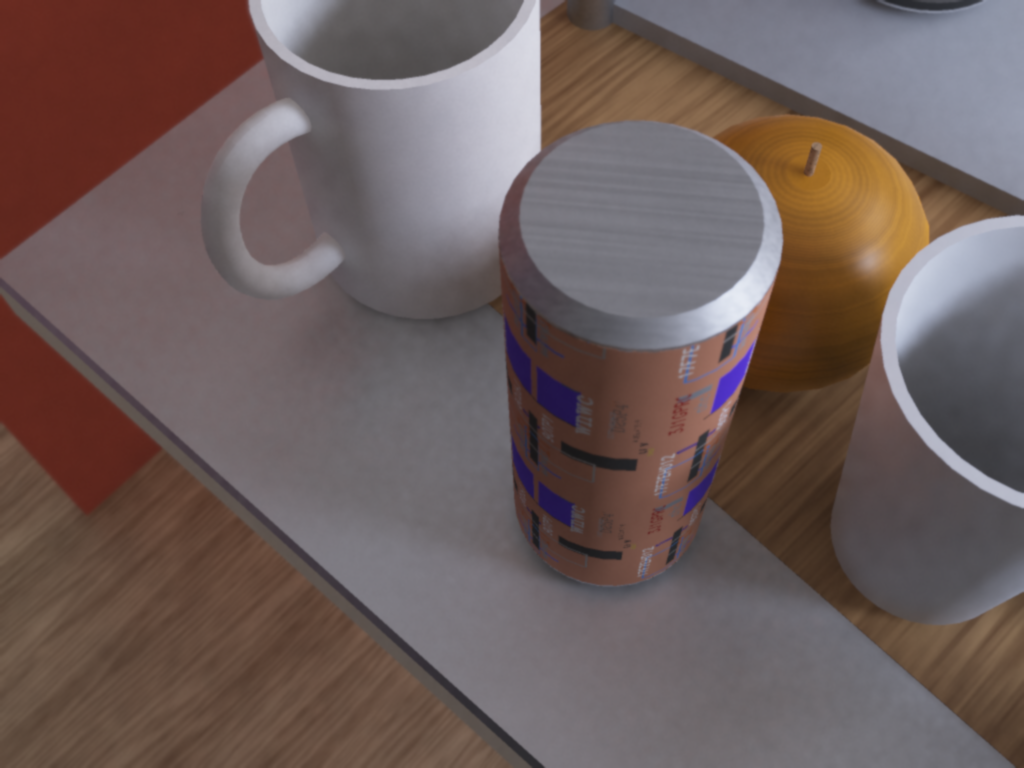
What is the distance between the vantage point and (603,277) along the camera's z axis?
0.670 feet

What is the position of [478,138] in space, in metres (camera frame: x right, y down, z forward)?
(-0.009, -0.063, 0.295)

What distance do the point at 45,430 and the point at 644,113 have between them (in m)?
0.775

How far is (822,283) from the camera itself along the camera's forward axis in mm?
288

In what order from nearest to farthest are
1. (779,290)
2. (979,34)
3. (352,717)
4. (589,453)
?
(589,453), (779,290), (979,34), (352,717)

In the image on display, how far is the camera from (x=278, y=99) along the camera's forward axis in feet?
0.989

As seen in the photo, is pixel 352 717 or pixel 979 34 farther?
pixel 352 717

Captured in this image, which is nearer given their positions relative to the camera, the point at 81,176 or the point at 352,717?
the point at 81,176

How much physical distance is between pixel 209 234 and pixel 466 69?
0.261ft

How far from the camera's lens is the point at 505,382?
34.8cm

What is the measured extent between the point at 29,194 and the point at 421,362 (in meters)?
0.598

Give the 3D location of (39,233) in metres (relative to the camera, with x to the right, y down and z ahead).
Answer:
(-0.157, -0.050, 0.381)

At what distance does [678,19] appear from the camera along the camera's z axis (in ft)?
1.339

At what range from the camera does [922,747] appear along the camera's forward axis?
0.962 feet

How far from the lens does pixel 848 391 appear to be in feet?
1.126

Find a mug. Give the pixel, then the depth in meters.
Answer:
(387, 147), 0.289 meters

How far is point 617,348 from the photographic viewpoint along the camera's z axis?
20.2cm

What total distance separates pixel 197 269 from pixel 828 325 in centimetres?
20.1
